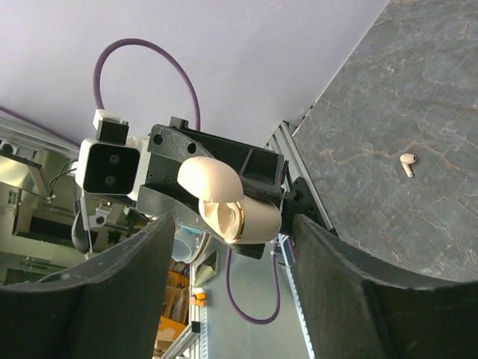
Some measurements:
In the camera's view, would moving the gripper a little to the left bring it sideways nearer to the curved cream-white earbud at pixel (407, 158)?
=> No.
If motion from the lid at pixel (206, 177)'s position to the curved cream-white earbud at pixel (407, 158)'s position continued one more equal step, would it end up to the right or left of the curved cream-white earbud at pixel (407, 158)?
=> Right.
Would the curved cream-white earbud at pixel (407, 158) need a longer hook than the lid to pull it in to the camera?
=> Yes.
